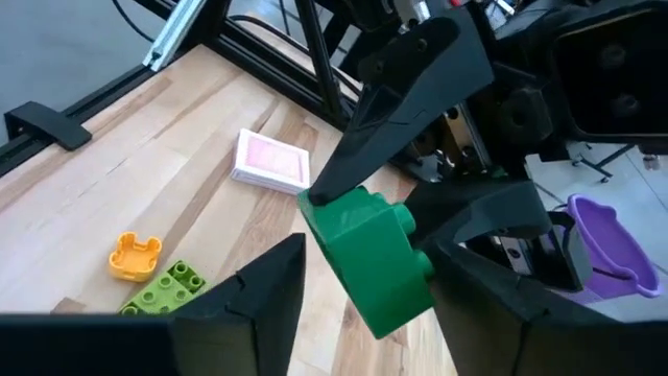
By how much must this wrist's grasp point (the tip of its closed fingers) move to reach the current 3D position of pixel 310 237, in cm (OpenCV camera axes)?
(-3.8, 3.8, 28.2)

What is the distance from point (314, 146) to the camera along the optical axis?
1.615ft

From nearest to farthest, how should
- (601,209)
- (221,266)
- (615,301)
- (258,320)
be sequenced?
(258,320), (221,266), (615,301), (601,209)

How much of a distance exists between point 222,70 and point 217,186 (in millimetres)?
208

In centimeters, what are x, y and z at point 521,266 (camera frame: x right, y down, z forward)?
(9.7, 4.1, 17.6)

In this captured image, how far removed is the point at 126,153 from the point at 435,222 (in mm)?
322

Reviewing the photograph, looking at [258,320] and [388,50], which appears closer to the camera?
[258,320]

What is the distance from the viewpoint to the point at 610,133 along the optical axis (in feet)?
0.430

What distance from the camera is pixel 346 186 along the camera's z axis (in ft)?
0.369

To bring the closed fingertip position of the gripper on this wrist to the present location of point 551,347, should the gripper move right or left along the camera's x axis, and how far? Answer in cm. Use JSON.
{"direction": "right", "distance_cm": 2.3}

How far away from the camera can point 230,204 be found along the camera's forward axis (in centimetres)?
36.3

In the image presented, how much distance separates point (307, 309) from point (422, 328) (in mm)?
149

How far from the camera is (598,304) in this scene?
509 mm

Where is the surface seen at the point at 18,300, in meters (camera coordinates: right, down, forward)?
(-0.216, 0.076, 0.231)

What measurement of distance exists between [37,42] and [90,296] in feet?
5.022

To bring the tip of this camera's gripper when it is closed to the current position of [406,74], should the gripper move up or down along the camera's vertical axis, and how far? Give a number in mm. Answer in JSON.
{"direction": "up", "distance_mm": 65}

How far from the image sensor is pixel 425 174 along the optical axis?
556mm

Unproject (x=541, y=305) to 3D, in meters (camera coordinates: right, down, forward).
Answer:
(0.038, 0.022, 0.062)

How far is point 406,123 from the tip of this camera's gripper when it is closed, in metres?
0.045

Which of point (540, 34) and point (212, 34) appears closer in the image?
point (540, 34)

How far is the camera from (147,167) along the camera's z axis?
1.112 ft

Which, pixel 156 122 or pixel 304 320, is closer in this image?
pixel 304 320

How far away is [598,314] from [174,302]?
271mm

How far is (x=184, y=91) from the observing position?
0.425 metres

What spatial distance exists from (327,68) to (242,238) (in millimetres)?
277

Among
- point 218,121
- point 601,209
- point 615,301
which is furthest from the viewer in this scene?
point 601,209

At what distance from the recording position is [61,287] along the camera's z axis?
247 mm
